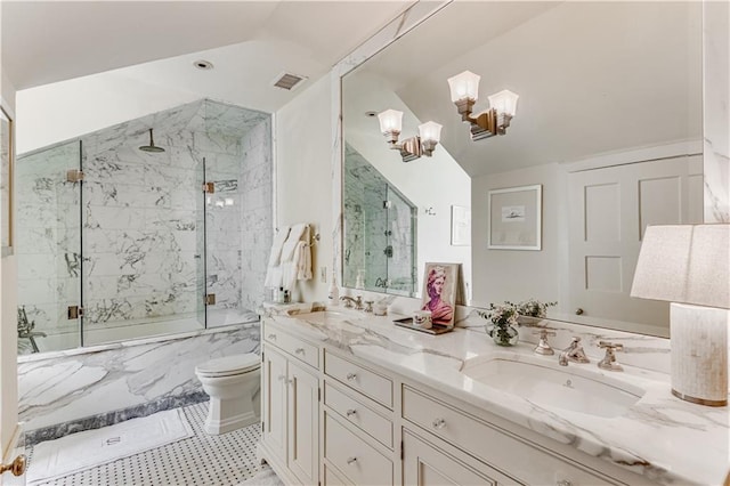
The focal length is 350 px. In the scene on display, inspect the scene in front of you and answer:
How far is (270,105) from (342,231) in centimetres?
146

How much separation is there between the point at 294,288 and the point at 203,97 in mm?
1722

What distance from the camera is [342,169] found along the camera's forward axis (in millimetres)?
2352

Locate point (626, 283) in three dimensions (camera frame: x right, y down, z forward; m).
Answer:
(0.86, 0.13, 1.16)

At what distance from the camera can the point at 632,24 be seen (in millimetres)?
1122

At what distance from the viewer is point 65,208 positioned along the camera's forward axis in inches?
124

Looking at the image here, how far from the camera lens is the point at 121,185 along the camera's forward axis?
3.68m

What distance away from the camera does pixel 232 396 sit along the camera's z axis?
8.24 feet

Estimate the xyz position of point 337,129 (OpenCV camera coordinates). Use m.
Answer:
(-0.19, -0.76, 2.38)

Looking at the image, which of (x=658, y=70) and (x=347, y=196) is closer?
(x=658, y=70)

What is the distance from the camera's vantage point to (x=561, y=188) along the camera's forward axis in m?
1.33

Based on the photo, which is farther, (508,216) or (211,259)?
(211,259)

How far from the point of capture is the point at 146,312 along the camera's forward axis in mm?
3762

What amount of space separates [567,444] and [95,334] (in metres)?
3.74

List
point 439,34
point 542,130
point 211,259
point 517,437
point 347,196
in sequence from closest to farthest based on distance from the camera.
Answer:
1. point 517,437
2. point 542,130
3. point 439,34
4. point 347,196
5. point 211,259

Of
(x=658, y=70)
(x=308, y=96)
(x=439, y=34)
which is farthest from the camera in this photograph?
(x=308, y=96)

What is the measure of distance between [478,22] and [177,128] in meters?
3.03

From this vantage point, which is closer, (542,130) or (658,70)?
(658,70)

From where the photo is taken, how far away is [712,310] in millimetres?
846

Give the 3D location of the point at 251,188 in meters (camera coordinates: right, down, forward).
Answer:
(-1.23, -0.58, 3.82)

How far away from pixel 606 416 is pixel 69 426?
10.2 ft

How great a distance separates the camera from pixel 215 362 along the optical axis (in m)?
2.59

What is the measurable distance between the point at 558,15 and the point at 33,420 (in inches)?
142
